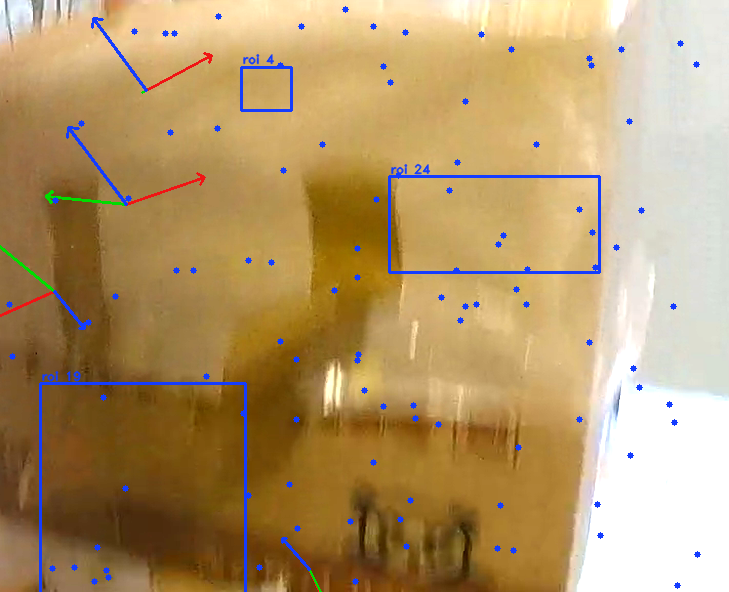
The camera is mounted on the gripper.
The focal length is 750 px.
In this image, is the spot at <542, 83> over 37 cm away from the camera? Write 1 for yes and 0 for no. 0
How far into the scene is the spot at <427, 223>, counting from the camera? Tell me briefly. 20.6 cm or so.
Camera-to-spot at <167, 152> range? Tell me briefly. Maybe 23.3 cm.
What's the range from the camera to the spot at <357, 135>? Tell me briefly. The spot at <357, 135> sits about 20.6 cm away.
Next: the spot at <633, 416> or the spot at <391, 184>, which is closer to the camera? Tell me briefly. The spot at <391, 184> is nearer.
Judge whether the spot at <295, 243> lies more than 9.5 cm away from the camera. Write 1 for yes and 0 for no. 1
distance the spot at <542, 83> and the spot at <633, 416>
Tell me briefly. Roughly 30.2 cm.
